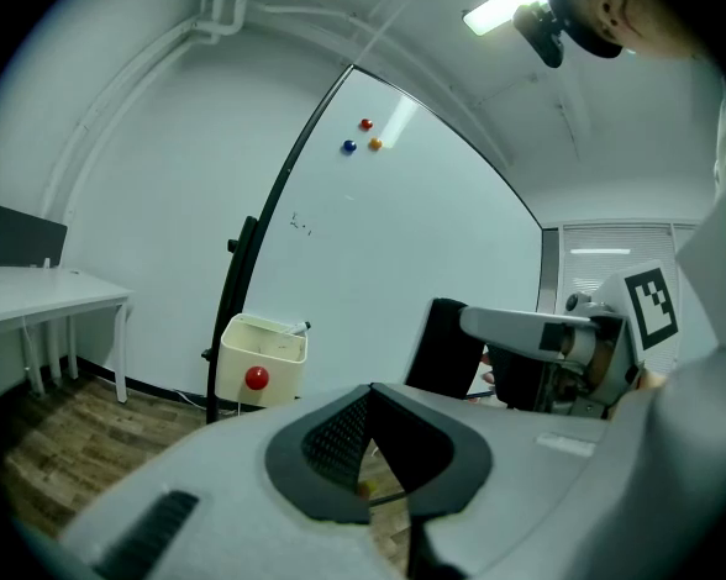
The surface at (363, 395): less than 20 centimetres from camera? Yes.
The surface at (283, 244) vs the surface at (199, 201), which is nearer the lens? The surface at (283, 244).
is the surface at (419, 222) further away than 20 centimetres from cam Yes.
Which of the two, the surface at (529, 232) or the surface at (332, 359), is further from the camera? The surface at (529, 232).
